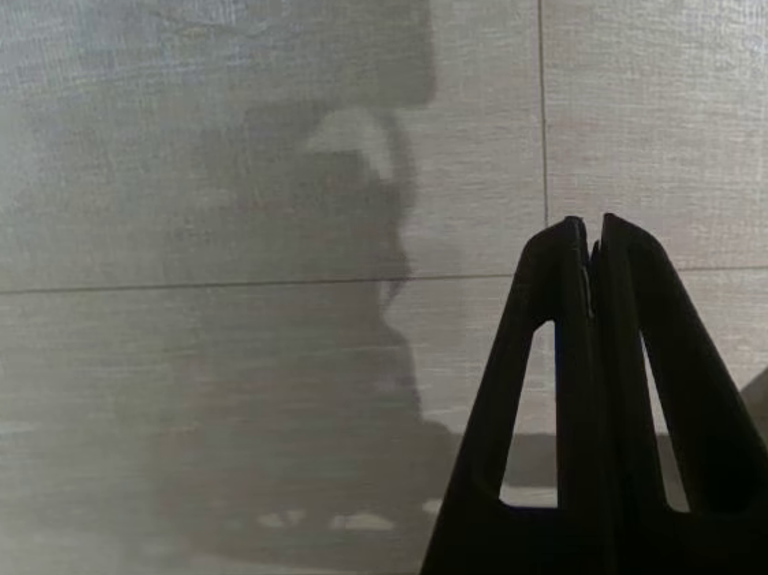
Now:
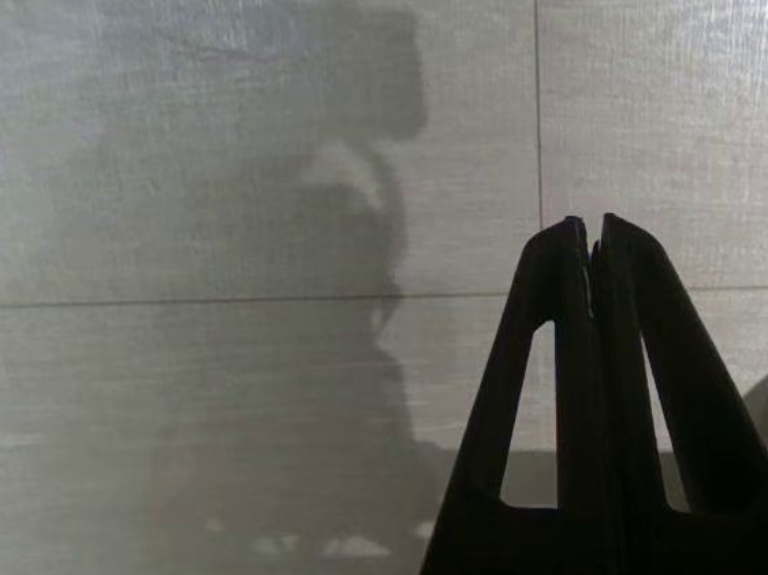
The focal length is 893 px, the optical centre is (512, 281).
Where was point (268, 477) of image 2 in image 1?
[270, 462]
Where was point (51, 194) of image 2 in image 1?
[38, 178]
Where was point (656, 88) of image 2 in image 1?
[666, 61]
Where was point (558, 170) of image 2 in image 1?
[563, 147]
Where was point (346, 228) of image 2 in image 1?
[344, 210]
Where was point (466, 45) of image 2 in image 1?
[466, 18]
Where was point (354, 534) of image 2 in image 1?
[359, 518]
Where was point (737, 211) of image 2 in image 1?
[750, 188]
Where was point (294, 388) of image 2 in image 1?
[294, 373]
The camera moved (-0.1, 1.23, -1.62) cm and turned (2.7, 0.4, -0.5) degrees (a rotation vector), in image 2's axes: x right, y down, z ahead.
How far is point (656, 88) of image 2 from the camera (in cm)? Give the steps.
Same point in image 1: (666, 61)
Lens distortion: small
Corrected for the turn = (666, 61) rotated by (-2.7, -0.4, 0.5) degrees = (660, 107)
Parallax in y = 107 − 88 = 19 px
Pixels from centre = 107 − 281 = -174 px
Depth = (focal length × move down − pixels from centre × move ahead) / parallax = (893 × 1.23 − (-174) × (-1.62)) / 19 = (1098.39 − 281.88) / 19 = 816.51 / 19 = 43.0 cm
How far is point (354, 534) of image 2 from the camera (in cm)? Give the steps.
Same point in image 1: (359, 518)
Lens distortion: small
Corrected for the turn = (359, 518) rotated by (-2.7, -0.4, 0.5) degrees = (348, 563)
Parallax in y = 563 − 534 = 29 px
Pixels from centre = 563 − 281 = 282 px
Depth = (focal length × move down − pixels from centre × move ahead) / parallax = (893 × 1.23 − 282 × (-1.62)) / 29 = (1098.39 − (-456.84)) / 29 = 1555.23 / 29 = 53.6 cm
